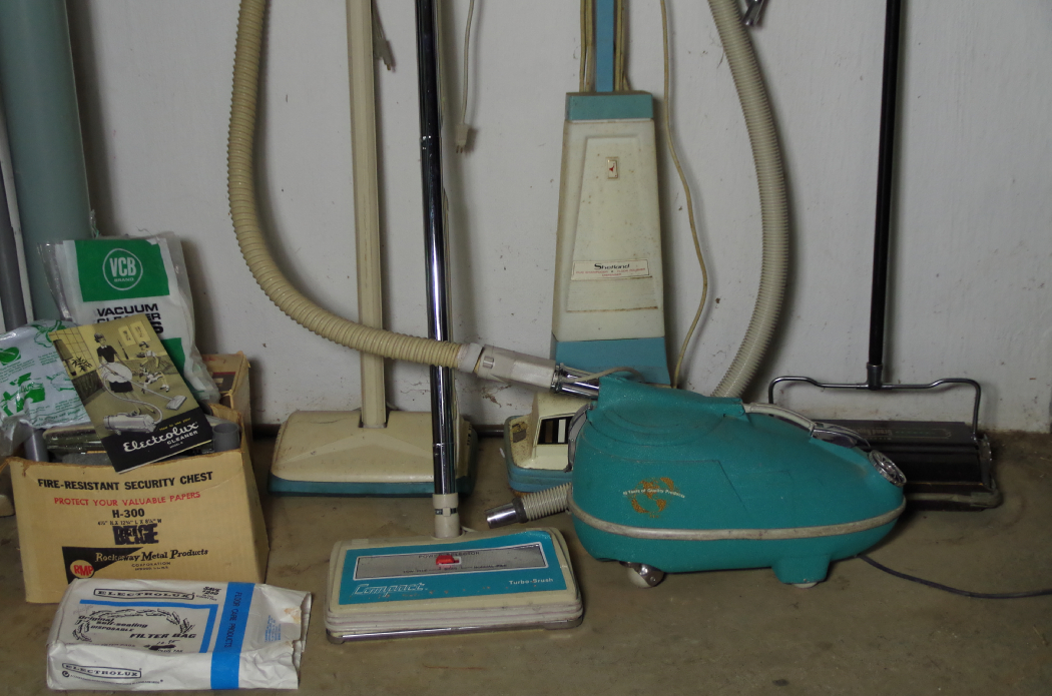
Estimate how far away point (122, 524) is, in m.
2.438
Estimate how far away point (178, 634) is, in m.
2.340
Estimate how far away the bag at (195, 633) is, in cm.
236.6
